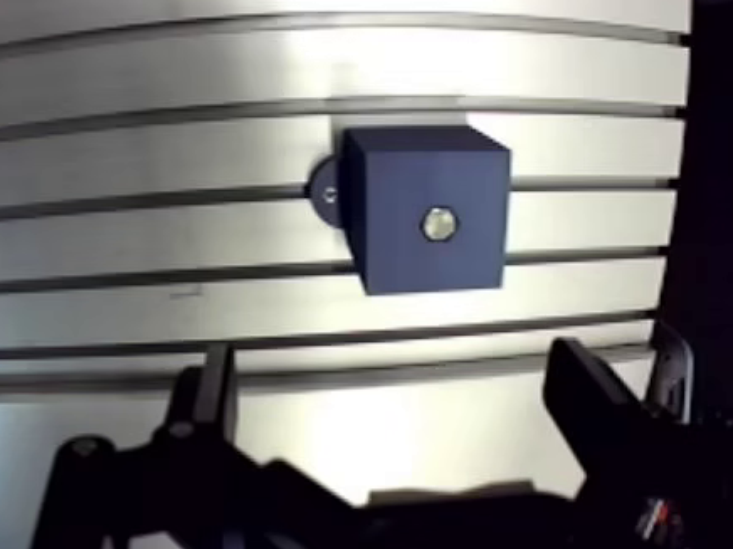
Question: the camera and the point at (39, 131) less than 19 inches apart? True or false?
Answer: True.

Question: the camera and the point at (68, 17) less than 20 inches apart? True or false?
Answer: True.

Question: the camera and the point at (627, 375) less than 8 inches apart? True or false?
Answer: False.

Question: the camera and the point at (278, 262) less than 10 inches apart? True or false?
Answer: False.

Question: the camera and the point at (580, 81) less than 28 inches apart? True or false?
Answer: True.

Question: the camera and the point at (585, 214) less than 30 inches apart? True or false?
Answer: True.

